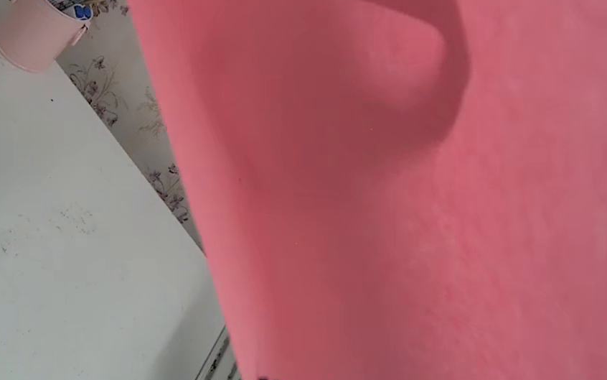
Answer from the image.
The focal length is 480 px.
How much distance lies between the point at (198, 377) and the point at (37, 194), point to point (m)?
They're about 0.311 metres apart.
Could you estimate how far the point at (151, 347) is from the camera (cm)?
Somewhere near 63.1 centimetres.
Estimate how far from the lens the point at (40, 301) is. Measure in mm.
Around 535 millimetres.
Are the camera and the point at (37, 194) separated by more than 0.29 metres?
Yep.
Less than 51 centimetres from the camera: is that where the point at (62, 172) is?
Nope.
